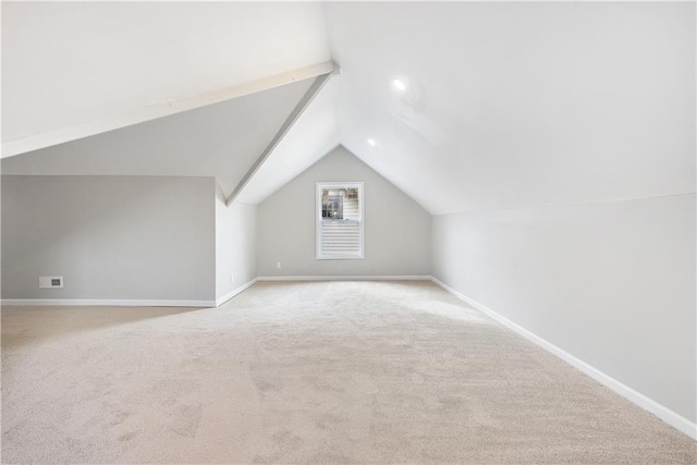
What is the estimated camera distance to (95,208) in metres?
4.21

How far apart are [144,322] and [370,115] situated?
131 inches

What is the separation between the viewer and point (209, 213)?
4.25 meters

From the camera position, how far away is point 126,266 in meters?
4.23

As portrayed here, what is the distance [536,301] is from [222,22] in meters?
3.12

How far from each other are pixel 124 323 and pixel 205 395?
208 cm

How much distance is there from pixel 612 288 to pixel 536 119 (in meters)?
1.18

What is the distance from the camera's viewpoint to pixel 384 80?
2.72m

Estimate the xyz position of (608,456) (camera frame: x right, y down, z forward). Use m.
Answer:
(1.16, 1.00, 1.49)

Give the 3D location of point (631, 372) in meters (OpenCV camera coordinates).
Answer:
(1.67, 0.83, 1.96)

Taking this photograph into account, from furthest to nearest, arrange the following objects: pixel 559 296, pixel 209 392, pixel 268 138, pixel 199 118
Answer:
pixel 268 138
pixel 199 118
pixel 559 296
pixel 209 392

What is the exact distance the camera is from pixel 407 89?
2.62 m

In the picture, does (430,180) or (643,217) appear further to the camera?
(430,180)

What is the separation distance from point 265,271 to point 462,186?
4077 mm

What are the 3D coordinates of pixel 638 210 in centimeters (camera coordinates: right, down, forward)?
(168, -13, 193)

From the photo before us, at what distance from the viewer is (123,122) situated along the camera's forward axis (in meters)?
2.12

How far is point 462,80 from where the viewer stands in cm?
208

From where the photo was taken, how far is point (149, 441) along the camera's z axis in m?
1.61

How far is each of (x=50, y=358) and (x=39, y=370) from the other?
246mm

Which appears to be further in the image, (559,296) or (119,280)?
(119,280)

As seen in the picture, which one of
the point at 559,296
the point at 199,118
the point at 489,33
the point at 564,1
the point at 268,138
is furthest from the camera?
the point at 268,138

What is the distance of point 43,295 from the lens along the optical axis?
4266 millimetres

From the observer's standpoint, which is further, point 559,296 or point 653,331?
point 559,296
